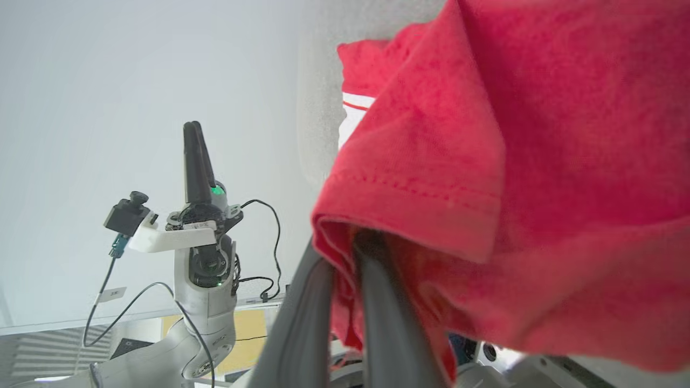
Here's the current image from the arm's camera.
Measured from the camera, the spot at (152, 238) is 27 centimeters away.
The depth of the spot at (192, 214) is 28 centimeters.
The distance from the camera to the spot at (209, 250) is 32 centimeters.
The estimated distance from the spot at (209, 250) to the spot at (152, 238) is 6 centimeters.
